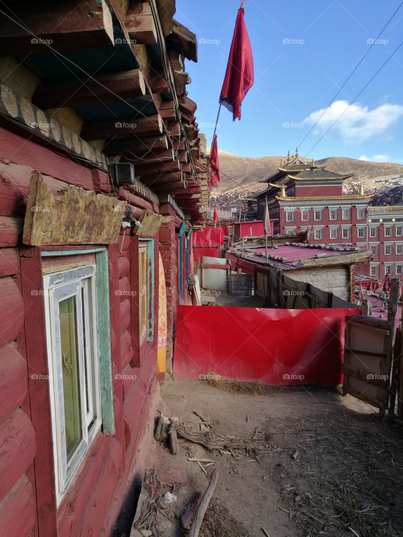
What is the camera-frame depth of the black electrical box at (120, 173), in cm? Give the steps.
Edges: (109, 174), (134, 174)
Actual span across the view ~ 22.7 cm
Span in the image = 134 - 109 = 25 px
Focal length ~ 300 px
Distance = focal length * actual span / span in the image = 300 * 22.7 / 25 = 272.4 cm
